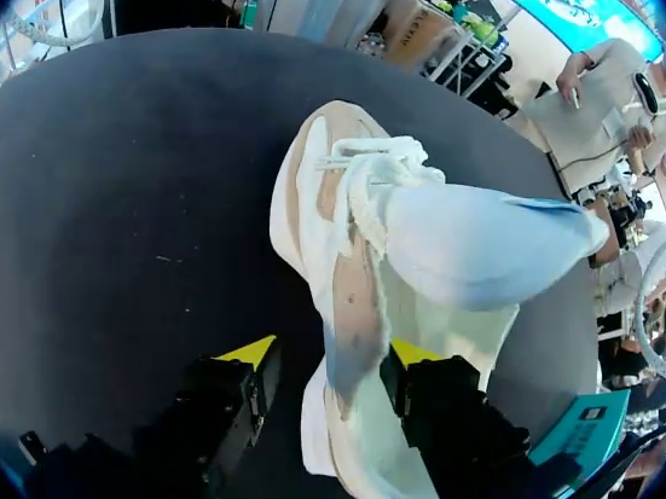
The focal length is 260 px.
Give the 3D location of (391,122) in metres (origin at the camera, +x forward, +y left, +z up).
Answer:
(0.277, -0.070, 0.153)

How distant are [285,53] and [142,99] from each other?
19.2 cm

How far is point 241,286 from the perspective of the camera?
0.167m

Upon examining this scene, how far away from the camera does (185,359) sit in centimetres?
13.9

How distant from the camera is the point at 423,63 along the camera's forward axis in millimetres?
1530

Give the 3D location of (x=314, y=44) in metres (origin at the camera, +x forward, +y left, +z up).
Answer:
(0.291, 0.027, 0.306)

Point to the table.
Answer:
(106, 213)

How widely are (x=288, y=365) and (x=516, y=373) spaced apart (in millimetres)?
278

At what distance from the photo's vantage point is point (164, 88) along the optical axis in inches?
7.40

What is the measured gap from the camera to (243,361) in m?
0.087

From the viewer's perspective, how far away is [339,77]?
10.85 inches

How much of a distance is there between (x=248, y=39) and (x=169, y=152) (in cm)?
22.4

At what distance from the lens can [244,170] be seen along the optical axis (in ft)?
0.635

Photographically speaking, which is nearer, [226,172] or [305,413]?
[305,413]

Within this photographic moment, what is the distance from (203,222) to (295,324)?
0.099 metres

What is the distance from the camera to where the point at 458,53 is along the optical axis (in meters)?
1.296

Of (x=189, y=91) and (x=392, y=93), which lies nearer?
(x=189, y=91)

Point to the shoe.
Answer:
[347, 260]

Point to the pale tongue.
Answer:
(480, 249)

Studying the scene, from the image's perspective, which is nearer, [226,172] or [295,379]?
[295,379]
